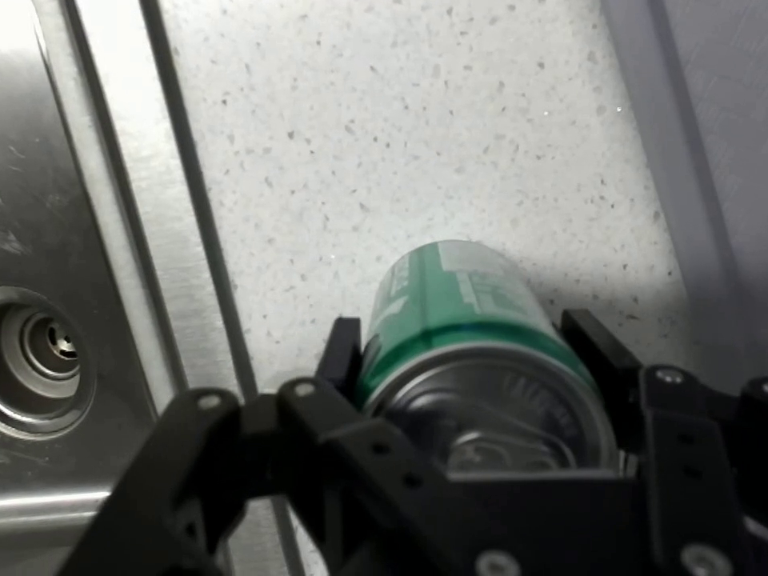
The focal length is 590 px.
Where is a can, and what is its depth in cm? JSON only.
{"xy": [477, 378], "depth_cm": 12.3}
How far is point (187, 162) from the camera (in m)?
0.225
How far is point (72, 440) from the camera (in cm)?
39.4
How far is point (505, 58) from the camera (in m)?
0.199
